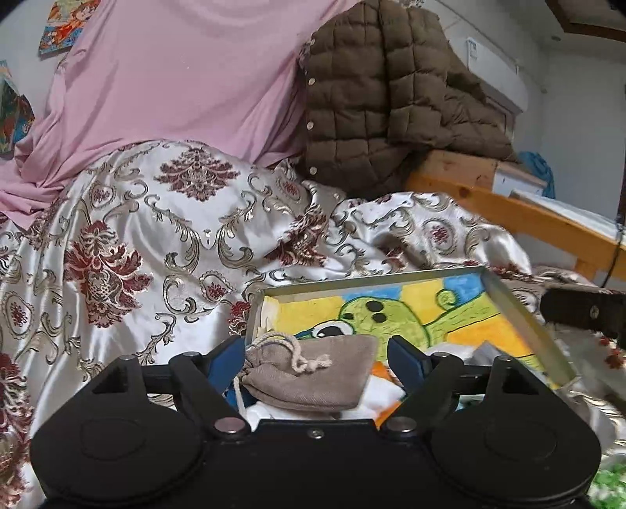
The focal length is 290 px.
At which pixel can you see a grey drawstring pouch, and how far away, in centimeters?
[313, 372], 22.8 centimeters

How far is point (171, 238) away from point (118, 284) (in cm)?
11.7

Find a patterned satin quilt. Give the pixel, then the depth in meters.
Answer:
[157, 243], 0.421 meters

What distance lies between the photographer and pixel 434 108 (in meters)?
0.58

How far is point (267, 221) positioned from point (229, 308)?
0.20m

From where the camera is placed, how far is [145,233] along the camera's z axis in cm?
41.4

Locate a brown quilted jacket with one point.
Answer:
(384, 102)

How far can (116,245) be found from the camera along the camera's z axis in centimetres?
38.1

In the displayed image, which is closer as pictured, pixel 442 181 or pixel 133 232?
pixel 133 232

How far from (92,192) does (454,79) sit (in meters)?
0.96

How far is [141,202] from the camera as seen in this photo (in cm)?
43.8

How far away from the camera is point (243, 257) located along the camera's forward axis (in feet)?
1.61

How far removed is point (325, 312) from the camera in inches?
15.85

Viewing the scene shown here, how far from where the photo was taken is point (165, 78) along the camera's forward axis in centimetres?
67.0

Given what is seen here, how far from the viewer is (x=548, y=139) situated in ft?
6.19

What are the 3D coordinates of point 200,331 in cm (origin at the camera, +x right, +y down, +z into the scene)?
(-14.7, 7.6, 34.7)

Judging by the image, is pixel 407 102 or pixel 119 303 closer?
pixel 119 303

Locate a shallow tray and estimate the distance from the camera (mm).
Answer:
(520,317), 322 mm

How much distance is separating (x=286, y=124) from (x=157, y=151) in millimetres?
532

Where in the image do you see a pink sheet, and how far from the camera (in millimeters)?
(176, 78), 691 millimeters

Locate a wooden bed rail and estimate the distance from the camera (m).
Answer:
(528,219), 0.442 m

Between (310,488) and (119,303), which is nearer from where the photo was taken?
(310,488)

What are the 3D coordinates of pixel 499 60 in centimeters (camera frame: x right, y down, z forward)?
(111.5, -128.1, 116.8)
